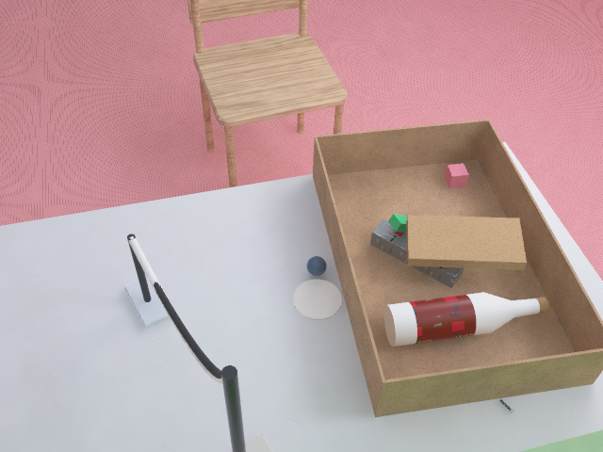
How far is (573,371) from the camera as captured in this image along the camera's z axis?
112.4 cm

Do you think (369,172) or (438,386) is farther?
(369,172)

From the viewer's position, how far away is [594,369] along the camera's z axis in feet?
3.714

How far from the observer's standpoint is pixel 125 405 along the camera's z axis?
1.133 m

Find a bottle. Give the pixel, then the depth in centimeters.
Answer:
[454,316], 117.9 centimeters

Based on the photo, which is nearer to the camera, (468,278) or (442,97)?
(468,278)

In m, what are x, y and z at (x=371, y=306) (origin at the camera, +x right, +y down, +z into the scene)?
(0.136, 0.156, 1.276)

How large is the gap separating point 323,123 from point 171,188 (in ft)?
2.333

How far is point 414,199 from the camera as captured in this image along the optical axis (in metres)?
1.472

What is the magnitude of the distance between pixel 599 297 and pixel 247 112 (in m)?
1.205

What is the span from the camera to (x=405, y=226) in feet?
4.351

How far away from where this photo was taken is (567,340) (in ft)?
4.048

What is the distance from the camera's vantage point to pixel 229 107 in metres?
2.107

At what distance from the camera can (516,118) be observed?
111.41 inches

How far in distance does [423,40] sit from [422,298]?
7.295 feet

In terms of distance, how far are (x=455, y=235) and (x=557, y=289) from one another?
0.709 feet

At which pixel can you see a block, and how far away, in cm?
(456, 175), 146.9 cm

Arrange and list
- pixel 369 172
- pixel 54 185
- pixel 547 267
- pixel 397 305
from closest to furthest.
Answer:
pixel 397 305 < pixel 547 267 < pixel 369 172 < pixel 54 185

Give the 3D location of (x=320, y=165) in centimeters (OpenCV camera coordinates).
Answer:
(4.1, -12.8, 138.9)
